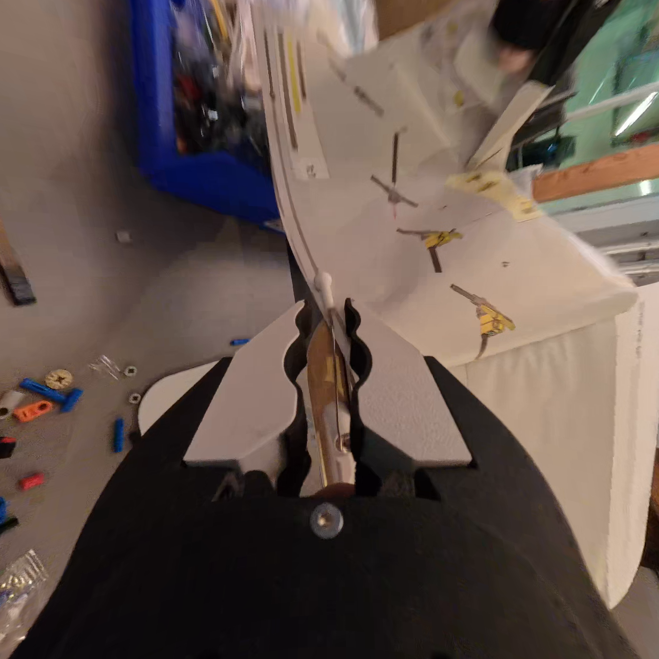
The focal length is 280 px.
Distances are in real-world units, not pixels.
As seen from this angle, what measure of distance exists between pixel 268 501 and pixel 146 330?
228mm

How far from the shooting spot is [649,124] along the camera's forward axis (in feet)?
11.995

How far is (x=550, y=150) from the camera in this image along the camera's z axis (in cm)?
464.3

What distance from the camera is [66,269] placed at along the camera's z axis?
0.188 metres

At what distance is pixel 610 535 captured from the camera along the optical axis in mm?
227

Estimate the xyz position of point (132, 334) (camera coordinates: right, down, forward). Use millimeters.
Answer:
(-157, 4, 220)

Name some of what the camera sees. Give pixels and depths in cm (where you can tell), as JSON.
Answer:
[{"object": "small white peg", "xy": [322, 283], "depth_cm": 14.4}, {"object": "small clear bag", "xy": [21, 577]}, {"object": "blue bin", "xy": [199, 149]}]

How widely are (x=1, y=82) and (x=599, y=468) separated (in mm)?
477

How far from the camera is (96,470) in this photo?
0.199 meters

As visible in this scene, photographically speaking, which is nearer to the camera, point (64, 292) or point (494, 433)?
point (494, 433)

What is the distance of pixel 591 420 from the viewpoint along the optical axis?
0.653 ft

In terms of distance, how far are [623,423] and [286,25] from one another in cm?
37.1

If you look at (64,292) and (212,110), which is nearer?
(64,292)

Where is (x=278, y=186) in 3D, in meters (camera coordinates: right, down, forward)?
(-0.031, -0.086, 0.166)

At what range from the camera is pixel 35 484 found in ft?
0.556

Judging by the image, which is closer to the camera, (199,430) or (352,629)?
(352,629)

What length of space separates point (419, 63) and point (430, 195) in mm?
96

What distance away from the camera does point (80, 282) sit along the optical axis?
0.194 meters
